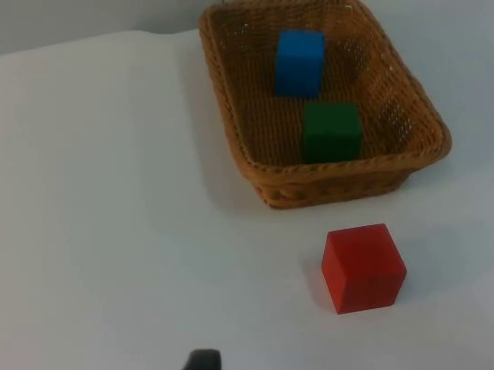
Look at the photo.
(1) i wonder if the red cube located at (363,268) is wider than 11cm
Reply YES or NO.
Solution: NO.
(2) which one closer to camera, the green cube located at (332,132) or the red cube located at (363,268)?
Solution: The red cube.
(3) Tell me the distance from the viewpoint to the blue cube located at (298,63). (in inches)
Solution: Approx. 23in.
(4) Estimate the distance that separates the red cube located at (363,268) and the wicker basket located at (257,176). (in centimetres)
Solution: Approx. 12cm.
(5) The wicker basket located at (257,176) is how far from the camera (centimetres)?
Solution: Approx. 47cm.
